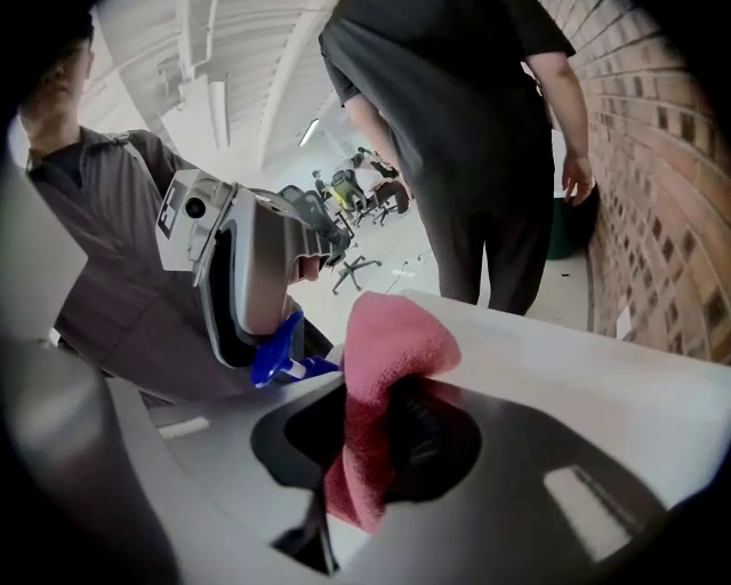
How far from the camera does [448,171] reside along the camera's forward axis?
0.320 metres

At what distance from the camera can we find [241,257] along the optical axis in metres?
0.071

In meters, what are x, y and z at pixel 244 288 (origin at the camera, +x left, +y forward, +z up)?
(0.056, 0.068, 0.000)

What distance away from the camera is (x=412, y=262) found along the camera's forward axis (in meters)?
1.658

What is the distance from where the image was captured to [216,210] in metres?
0.096

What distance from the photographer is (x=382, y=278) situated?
5.881 ft

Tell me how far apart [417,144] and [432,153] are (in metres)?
0.037

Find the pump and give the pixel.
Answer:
[280, 349]

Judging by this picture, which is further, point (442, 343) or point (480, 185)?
point (480, 185)

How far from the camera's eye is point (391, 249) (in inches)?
81.19

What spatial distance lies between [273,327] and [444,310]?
19.5 cm

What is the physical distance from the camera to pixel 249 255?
0.070 meters

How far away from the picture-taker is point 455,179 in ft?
1.077

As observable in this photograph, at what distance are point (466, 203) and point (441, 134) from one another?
0.168 m

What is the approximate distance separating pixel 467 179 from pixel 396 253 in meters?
1.622

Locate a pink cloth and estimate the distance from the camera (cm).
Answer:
[388,354], 7.5 cm

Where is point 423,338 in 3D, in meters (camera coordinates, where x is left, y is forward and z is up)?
(-0.025, 0.078, -0.024)

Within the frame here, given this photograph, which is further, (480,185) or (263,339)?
(480,185)
